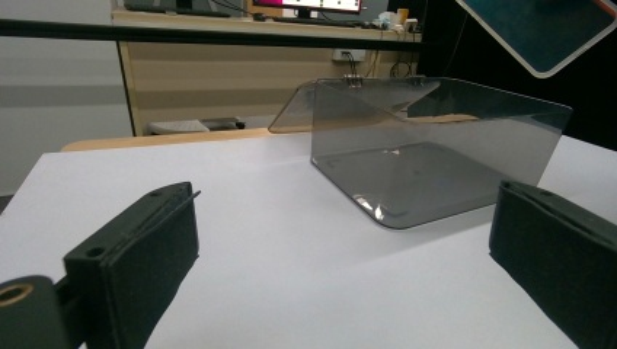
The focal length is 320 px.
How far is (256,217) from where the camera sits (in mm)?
280

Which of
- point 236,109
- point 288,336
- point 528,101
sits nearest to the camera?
point 288,336

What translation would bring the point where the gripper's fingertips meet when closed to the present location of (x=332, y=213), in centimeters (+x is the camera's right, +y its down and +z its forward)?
(1.2, 2.8, 18.1)

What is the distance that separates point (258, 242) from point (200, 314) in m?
0.07

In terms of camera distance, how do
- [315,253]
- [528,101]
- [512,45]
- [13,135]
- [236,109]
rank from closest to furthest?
[315,253], [512,45], [528,101], [13,135], [236,109]

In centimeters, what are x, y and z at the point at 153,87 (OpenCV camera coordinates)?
(-64.5, -36.0, 130.1)

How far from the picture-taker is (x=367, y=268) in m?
0.23

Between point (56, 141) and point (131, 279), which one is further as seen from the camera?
point (56, 141)

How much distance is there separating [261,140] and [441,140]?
0.27m

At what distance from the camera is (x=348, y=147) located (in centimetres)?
30.5

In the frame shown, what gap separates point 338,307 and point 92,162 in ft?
1.03

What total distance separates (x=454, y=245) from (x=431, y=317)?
87mm

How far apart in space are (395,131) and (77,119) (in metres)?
1.36

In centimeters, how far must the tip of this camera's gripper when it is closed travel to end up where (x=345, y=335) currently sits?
11.0

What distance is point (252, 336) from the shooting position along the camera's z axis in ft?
0.58

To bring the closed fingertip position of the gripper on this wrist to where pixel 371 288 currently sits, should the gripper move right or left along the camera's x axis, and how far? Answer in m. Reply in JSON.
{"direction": "right", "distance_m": 0.033}

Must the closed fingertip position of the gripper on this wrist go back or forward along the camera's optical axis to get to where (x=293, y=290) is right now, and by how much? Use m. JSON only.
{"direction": "forward", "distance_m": 0.095}

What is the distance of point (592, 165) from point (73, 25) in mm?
1188

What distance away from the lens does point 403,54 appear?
5.610 ft

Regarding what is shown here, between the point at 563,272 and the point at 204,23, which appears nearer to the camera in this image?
the point at 563,272

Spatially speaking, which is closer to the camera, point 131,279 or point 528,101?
point 131,279

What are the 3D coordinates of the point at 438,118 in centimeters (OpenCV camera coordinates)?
(19.1, -8.3, 46.4)

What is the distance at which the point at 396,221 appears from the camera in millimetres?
274

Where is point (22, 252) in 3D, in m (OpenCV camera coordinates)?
(-0.201, 0.054, 0.220)

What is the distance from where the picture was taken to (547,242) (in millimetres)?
77

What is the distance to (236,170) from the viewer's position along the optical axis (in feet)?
1.17

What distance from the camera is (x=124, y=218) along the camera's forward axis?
71 millimetres
